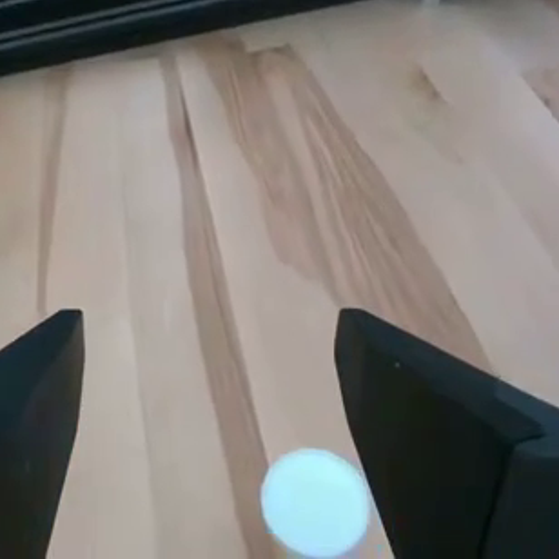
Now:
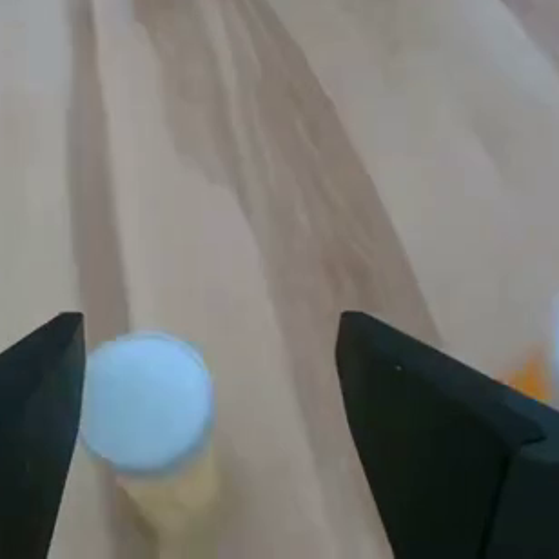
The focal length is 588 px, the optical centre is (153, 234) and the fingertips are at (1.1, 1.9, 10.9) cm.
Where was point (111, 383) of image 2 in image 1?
[286, 493]
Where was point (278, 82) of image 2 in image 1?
[357, 193]
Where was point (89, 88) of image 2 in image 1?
[197, 201]
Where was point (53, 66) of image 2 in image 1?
[165, 183]
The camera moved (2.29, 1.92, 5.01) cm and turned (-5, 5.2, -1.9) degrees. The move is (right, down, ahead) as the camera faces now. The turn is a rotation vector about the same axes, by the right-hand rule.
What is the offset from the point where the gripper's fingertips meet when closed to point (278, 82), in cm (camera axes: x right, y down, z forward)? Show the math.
Same point in image 1: (357, 193)
Lens distortion: small
Without the rotation = (357, 193) rotated by (5, -5.2, 1.9) degrees = (303, 149)
Shift in y = 149 - 82 = 67 px
Pixels from centre = 149 - 234 = -85 px
Depth = (focal length * move down - pixels from centre * move ahead) / shift = (588 * 1.92 - (-85) * 5.01) / 67 = (1128.96 - (-425.85)) / 67 = 1554.81 / 67 = 23.2 cm
Right of the camera = (x - centre x) * depth / focal length = (278 - 153) * 23.2 / 588 = 4.9 cm
Down from the camera = (y - centre y) * depth / focal length = (82 - 234) * 23.2 / 588 = -6.0 cm
Offset = (right, down, depth) - fingertips = (4.9, -6.0, 23.2) - (1.1, 1.9, 10.9) = (3.8, -7.9, 12.3) cm
Between the fingers? no
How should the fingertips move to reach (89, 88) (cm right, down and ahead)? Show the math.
Same point in image 1: (197, 201)
Lens distortion: small
Without the rotation = (197, 201) rotated by (5, -5.2, 1.9) degrees = (146, 150)
Shift in y = 150 - 88 = 62 px
Pixels from centre = 150 - 234 = -84 px
Depth = (focal length * move down - pixels from centre * move ahead) / shift = (588 * 1.92 - (-84) * 5.01) / 62 = (1128.96 - (-420.84)) / 62 = 1549.8 / 62 = 25.0 cm
Right of the camera = (x - centre x) * depth / focal length = (89 - 153) * 25.0 / 588 = -2.7 cm
Down from the camera = (y - centre y) * depth / focal length = (88 - 234) * 25.0 / 588 = -6.2 cm
Offset = (right, down, depth) - fingertips = (-2.7, -6.2, 25.0) - (1.1, 1.9, 10.9) = (-3.8, -8.1, 14.1) cm
Between the fingers? no
